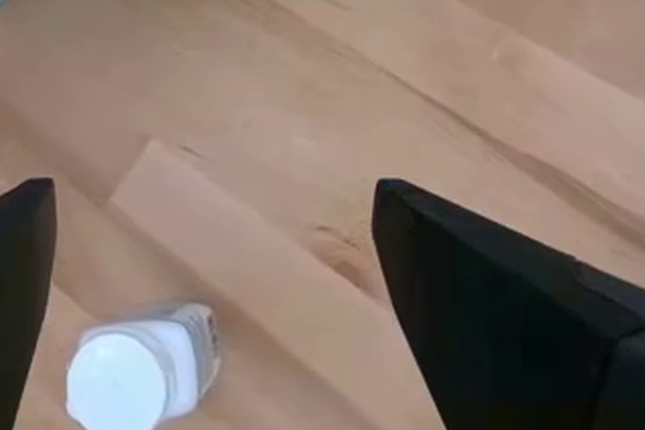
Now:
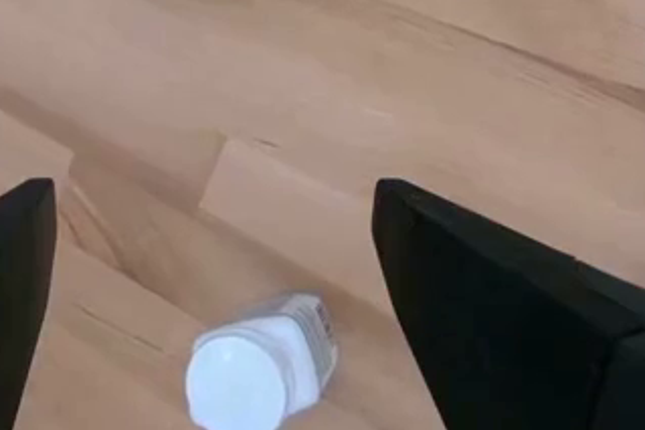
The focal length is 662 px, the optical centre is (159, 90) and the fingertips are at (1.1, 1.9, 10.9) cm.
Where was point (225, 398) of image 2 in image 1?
[105, 394]
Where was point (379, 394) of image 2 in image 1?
[250, 410]
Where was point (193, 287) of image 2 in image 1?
[90, 280]
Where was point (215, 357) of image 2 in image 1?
[101, 353]
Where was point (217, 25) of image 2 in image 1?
[162, 25]
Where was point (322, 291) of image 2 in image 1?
[216, 303]
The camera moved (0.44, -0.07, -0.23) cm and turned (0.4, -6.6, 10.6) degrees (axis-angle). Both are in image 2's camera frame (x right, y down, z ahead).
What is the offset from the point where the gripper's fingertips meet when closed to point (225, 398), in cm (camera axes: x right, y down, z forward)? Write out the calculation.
Match in image 1: (105, 394)
Lens distortion: small
Corrected for the turn = (105, 394) rotated by (-0.4, 6.6, -10.6) degrees = (238, 398)
Shift in x = 238 − 225 = 13 px
Pixels from centre = 238 − 159 = 79 px
Depth = (focal length × move right − pixels from centre × move ahead) ÷ shift = (662 × 0.44 − 79 × (-0.23)) ÷ 13 = (291.28 − (-18.17)) ÷ 13 = 309.45 ÷ 13 = 23.8 cm
Right of the camera = (x − centre x) × depth ÷ focal length = (225 − 159) × 23.8 ÷ 662 = 2.4 cm
Down from the camera = (y − centre y) × depth ÷ focal length = (398 − 90) × 23.8 ÷ 662 = 11.1 cm
Offset = (right, down, depth) − fingertips = (2.4, 11.1, 23.8) − (1.1, 1.9, 10.9) = (1.3, 9.2, 12.9) cm
Is that point where the fingertips would close? no
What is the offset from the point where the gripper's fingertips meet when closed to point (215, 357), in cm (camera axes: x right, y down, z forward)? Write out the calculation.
Match in image 1: (101, 353)
Lens distortion: small
Corrected for the turn = (101, 353) rotated by (-0.4, 6.6, -10.6) degrees = (227, 358)
Shift in x = 227 − 215 = 12 px
Pixels from centre = 227 − 159 = 68 px
Depth = (focal length × move right − pixels from centre × move ahead) ÷ shift = (662 × 0.44 − 68 × (-0.23)) ÷ 12 = (291.28 − (-15.64)) ÷ 12 = 306.92 ÷ 12 = 25.6 cm
Right of the camera = (x − centre x) × depth ÷ focal length = (215 − 159) × 25.6 ÷ 662 = 2.2 cm
Down from the camera = (y − centre y) × depth ÷ focal length = (357 − 90) × 25.6 ÷ 662 = 10.3 cm
Offset = (right, down, depth) − fingertips = (2.2, 10.3, 25.6) − (1.1, 1.9, 10.9) = (1.1, 8.4, 14.7) cm
Is that point where the fingertips would close? no
